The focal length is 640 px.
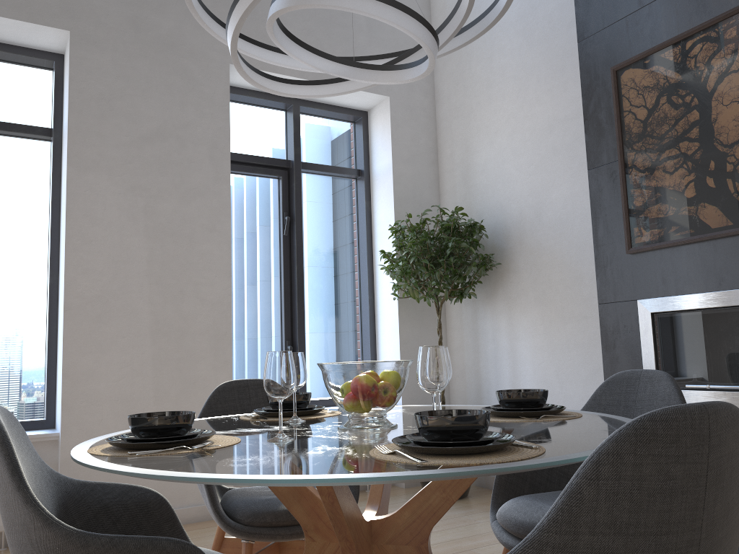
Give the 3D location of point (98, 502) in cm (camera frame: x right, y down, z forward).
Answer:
(-74, 61, 174)

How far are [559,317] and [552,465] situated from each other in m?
3.04

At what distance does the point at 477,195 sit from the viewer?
15.7ft

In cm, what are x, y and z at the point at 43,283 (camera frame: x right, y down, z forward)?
(-207, 4, 407)

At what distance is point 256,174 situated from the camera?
489 cm

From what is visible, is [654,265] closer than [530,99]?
Yes

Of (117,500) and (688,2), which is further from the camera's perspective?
(688,2)

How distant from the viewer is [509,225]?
4485 millimetres

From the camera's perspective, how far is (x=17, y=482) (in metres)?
1.25

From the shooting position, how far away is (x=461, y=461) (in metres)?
1.18

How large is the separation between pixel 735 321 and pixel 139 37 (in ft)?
12.3

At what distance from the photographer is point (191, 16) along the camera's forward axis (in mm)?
4303

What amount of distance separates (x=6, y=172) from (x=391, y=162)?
2654 millimetres

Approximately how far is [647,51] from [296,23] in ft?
8.43

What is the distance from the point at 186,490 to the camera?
154 inches

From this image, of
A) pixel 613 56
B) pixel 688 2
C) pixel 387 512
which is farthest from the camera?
pixel 613 56

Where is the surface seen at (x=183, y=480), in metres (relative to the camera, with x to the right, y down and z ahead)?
(-0.33, 0.36, 1.13)

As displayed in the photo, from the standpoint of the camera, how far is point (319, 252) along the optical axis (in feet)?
16.7

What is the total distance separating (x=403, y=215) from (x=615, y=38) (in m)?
2.07

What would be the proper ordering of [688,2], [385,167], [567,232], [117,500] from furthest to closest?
1. [385,167]
2. [567,232]
3. [688,2]
4. [117,500]

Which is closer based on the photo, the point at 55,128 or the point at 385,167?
the point at 55,128

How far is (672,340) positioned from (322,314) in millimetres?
2701

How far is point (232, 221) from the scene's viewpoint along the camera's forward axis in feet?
15.6
